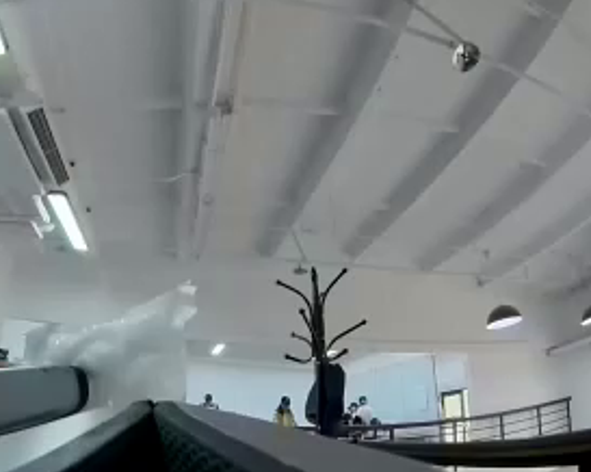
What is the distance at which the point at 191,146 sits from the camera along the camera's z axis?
11.162ft

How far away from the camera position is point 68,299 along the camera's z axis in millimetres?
4487

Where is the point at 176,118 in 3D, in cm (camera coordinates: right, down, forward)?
(-117.4, -126.7, 319.7)

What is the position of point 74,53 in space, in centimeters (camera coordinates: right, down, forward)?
(-181.5, -171.1, 223.7)

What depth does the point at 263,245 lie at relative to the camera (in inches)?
234.74

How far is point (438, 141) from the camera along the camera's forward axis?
4510 mm

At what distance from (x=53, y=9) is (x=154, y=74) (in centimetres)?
109.9

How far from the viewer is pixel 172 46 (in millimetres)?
2533

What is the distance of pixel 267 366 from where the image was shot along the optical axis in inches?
228.55

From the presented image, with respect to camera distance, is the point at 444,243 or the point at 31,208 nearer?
the point at 31,208

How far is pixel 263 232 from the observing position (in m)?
5.644

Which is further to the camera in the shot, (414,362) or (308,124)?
(414,362)

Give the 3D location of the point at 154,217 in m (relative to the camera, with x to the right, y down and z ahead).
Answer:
(-2.058, -0.284, 4.600)

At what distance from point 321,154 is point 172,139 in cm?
185.4

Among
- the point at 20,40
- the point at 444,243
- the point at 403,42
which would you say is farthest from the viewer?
the point at 444,243

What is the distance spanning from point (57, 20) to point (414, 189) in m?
4.939

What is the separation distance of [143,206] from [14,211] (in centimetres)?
184.3

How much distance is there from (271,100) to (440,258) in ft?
15.765

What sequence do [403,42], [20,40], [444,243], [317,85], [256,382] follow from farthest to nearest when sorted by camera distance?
[444,243] > [256,382] > [317,85] > [403,42] > [20,40]

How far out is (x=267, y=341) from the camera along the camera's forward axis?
5604 millimetres

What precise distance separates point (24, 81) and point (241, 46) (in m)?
1.998

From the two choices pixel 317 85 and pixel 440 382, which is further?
pixel 440 382

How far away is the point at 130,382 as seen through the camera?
0.158 meters
